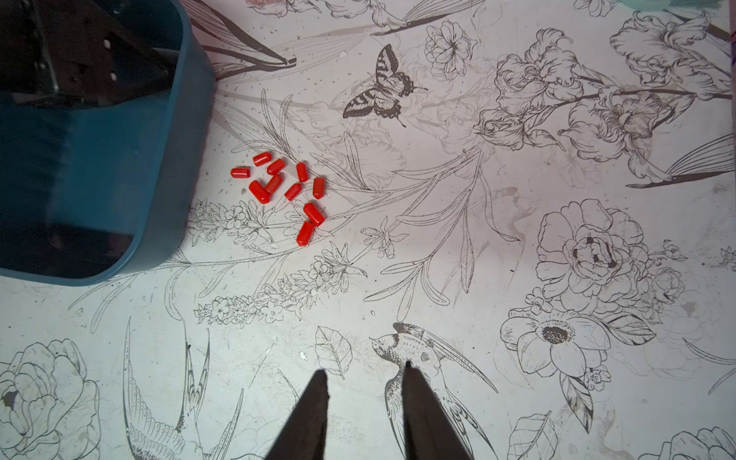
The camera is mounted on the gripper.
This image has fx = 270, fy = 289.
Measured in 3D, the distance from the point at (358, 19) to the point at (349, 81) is seven centimetres.
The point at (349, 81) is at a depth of twenty-nine centimetres.
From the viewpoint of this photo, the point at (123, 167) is twenty-nine centimetres away.
